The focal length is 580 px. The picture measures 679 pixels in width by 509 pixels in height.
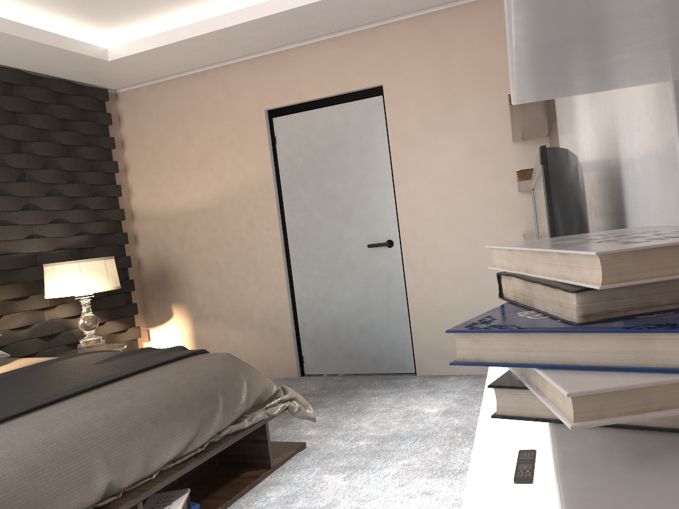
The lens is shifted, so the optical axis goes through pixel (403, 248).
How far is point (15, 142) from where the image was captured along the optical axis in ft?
13.4

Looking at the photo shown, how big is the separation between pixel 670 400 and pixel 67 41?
4.52m

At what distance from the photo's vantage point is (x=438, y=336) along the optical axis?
412cm

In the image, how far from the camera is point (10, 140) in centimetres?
404

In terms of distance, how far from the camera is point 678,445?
347 mm

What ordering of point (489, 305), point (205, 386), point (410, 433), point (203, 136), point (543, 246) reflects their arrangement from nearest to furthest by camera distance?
point (543, 246) < point (205, 386) < point (410, 433) < point (489, 305) < point (203, 136)

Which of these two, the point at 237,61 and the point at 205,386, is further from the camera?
the point at 237,61

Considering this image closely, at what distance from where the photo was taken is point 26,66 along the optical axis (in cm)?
410

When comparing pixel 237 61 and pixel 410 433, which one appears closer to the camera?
pixel 410 433

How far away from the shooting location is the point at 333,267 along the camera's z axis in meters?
4.44

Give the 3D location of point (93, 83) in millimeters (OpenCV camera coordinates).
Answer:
(-2490, -1324, 4681)

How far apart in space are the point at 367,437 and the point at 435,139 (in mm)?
2029

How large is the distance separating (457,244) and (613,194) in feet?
9.27

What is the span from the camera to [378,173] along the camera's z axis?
4.25 meters

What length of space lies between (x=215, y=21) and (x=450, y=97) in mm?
1628

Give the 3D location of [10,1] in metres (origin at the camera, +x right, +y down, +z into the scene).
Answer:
(-2.34, -1.47, 3.48)

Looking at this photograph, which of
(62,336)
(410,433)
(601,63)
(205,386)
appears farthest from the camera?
(62,336)

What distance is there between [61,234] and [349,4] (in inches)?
106

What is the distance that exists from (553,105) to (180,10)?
2.69 m

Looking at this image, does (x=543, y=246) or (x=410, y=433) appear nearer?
(x=543, y=246)

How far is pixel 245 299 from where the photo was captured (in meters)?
4.70

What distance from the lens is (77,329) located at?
4355mm

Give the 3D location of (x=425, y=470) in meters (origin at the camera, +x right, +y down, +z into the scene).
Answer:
(0.09, 0.98, 2.57)
